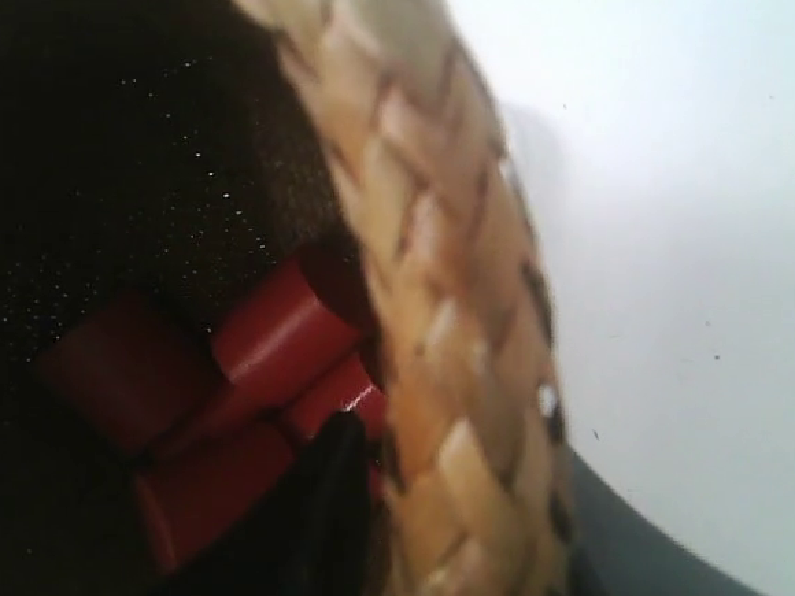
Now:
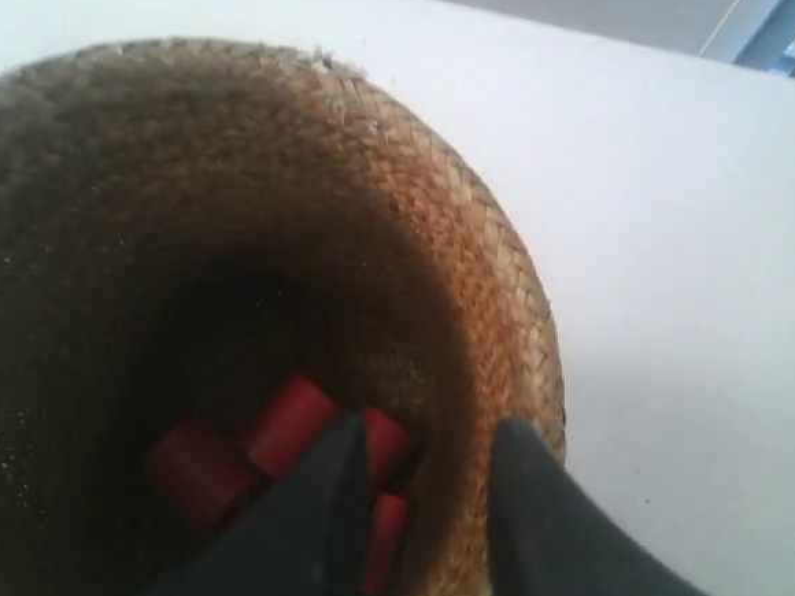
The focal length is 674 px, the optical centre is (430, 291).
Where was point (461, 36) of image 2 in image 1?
out of view
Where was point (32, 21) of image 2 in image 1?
out of view
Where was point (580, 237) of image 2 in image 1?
[651, 32]
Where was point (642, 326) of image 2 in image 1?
[720, 159]
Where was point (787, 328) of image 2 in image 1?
out of view
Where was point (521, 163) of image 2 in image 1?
out of view
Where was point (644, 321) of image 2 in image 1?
[725, 152]
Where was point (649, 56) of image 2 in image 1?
out of view
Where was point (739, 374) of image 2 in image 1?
out of view
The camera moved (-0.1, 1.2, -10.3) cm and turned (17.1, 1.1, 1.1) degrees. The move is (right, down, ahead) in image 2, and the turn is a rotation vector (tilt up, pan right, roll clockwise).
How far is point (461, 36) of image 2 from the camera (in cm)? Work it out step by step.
Same point in image 1: out of view, so can't triangulate
Depth ≈ 54.4 cm
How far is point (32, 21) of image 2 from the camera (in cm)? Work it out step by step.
Same point in image 1: out of view, so can't triangulate
Depth ≈ 53.3 cm
